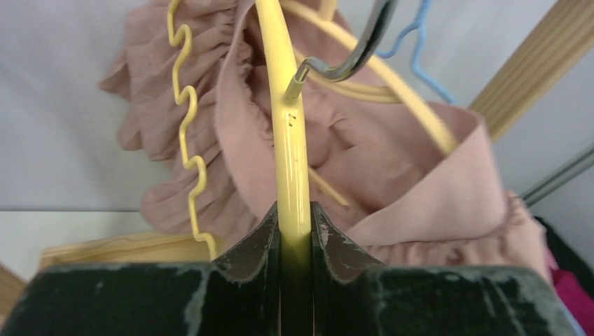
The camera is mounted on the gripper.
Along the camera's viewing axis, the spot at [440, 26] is 16 inches out.
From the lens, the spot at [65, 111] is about 16 inches away.
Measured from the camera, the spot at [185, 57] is 9 inches away.
